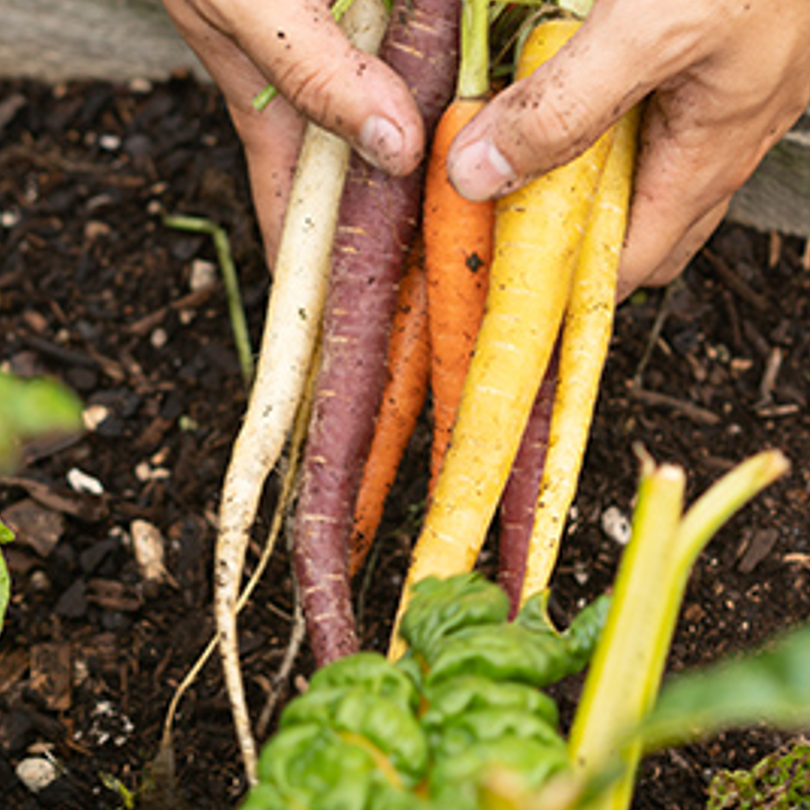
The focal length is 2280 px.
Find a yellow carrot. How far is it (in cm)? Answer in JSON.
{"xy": [509, 340], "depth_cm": 54.0}
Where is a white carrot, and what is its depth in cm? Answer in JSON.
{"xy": [297, 291], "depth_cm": 55.6}
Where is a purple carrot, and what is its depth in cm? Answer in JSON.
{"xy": [367, 309], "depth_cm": 54.8}
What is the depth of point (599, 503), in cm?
59.4
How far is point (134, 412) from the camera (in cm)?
61.5
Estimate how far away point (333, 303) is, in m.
0.548
